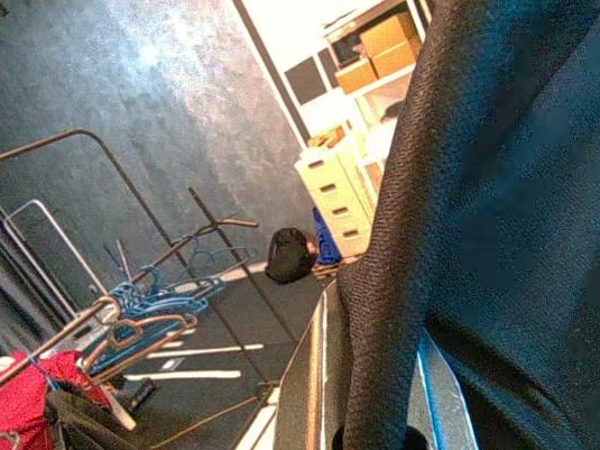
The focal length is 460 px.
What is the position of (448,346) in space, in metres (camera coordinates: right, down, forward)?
(0.029, 0.024, 0.089)

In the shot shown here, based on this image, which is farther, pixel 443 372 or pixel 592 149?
pixel 592 149

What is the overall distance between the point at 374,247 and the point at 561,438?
0.060 metres

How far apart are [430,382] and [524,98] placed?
63mm

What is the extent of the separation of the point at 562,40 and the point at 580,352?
70 mm

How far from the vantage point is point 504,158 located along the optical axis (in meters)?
0.095

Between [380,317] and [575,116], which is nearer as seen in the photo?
[380,317]

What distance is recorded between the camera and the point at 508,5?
71 millimetres

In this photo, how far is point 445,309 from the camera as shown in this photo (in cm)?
9.0

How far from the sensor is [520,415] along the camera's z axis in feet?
0.287

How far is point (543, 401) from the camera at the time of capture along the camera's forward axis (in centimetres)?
9.1

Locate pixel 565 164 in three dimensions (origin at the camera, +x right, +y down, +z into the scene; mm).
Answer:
(61, -14, 102)

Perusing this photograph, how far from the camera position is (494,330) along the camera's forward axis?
0.302 ft

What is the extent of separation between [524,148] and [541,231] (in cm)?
1.9

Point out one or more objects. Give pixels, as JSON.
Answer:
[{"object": "red garment", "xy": [9, 412]}, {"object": "clothes rack", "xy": [61, 336]}]

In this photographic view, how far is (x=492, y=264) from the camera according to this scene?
0.315ft

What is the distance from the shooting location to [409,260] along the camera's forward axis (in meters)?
0.064
